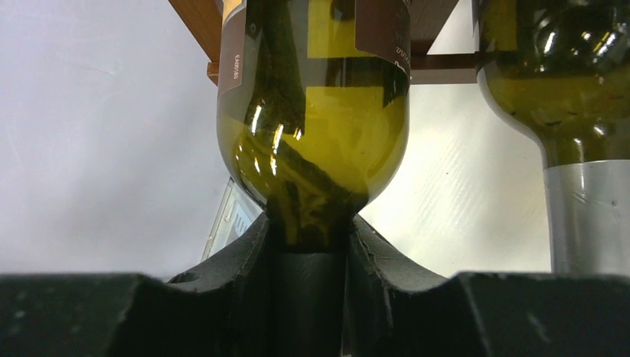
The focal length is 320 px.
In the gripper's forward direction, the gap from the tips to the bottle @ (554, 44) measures 3 cm.
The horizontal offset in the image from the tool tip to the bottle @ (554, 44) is 9 cm to the right.
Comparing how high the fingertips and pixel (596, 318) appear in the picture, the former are higher.
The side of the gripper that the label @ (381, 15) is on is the right.
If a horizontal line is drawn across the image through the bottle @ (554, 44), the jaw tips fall below it.
